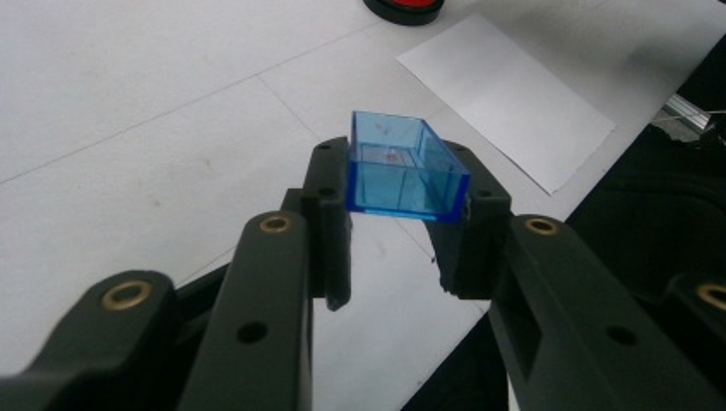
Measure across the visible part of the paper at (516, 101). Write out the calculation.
Real size ≈ 14.7 cm
Opposite edges: (440, 34), (584, 161)
Size in the image = √((584 − 440)² + (161 − 34)²) = 192 px
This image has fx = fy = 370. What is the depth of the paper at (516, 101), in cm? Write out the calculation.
Depth = focal length × real size / size in the image = 370 × 14.7 / 192 = 28.3 cm
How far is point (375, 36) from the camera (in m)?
0.282
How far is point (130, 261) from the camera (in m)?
0.170
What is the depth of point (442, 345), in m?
0.180
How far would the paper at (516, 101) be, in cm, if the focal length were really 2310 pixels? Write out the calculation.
Depth = focal length × real size / size in the image = 2310 × 14.7 / 192 = 176.9 cm
